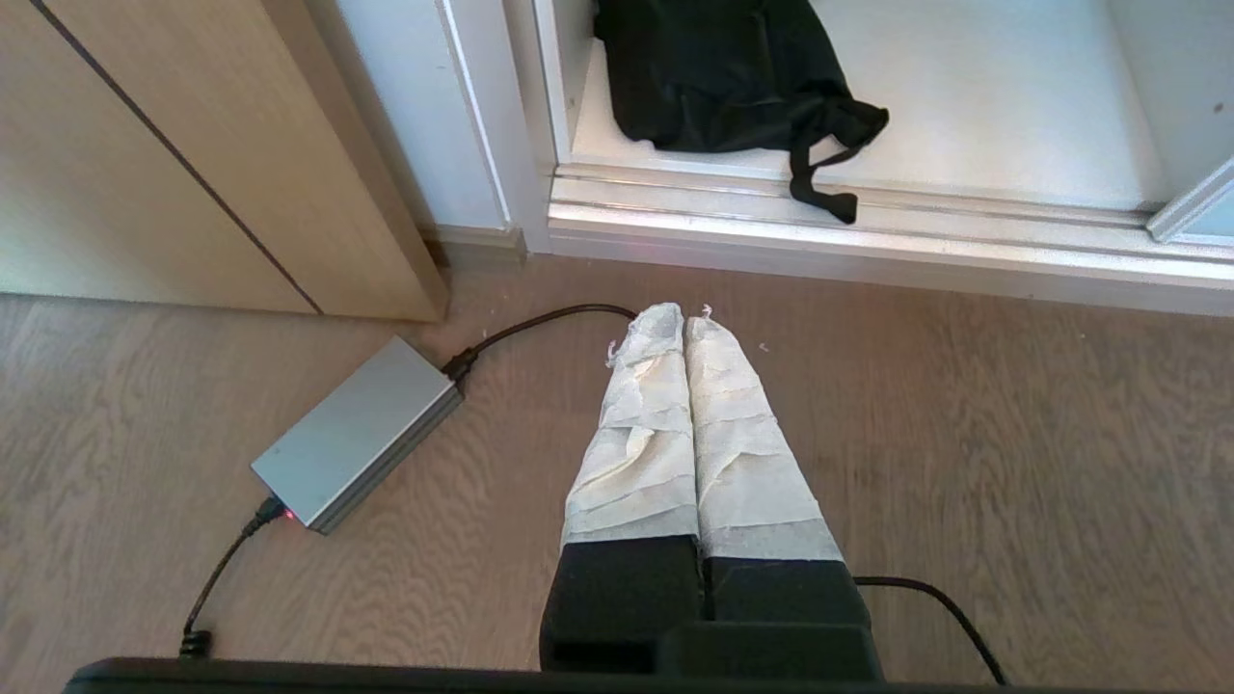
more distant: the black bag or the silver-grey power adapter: black bag
